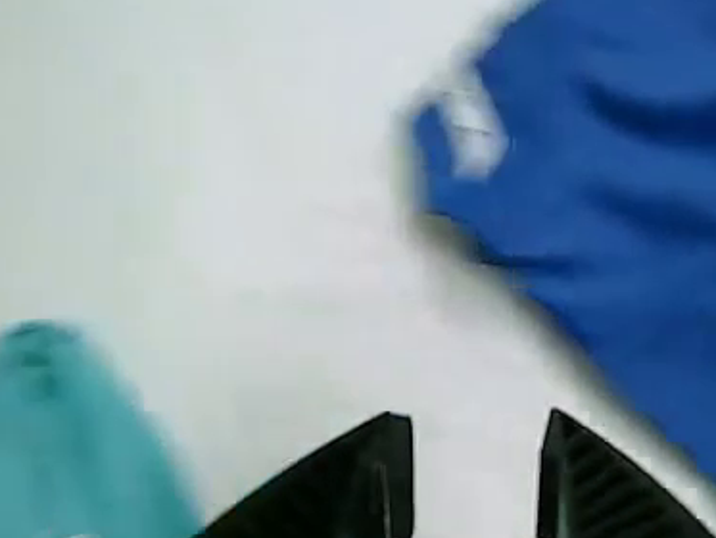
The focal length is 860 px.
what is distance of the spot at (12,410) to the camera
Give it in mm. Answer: 320 mm.
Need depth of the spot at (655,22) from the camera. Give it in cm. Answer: Its depth is about 25.5 cm.
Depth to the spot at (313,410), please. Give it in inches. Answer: Roughly 11.4 in.
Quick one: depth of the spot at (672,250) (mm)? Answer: About 238 mm from the camera.
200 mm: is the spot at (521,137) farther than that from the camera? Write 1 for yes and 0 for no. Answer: 1
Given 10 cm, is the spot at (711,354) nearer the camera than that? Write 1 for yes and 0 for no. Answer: 0
